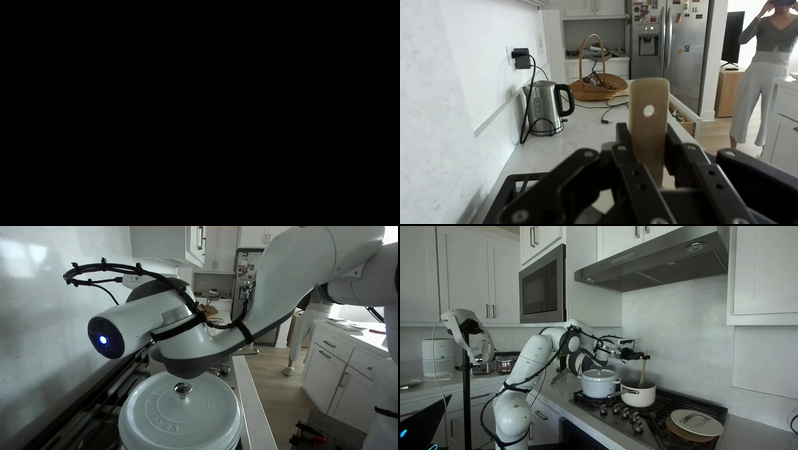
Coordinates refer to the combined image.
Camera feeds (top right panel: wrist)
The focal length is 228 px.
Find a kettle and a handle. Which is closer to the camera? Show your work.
Kettle: pixel (544, 107), depth: about 83.1 cm
Handle: pixel (649, 124), depth: about 14.3 cm
Comparison: 14.3 < 83.1
Answer: handle
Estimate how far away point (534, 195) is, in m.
0.09
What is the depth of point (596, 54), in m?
2.79
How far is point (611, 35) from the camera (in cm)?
311.7
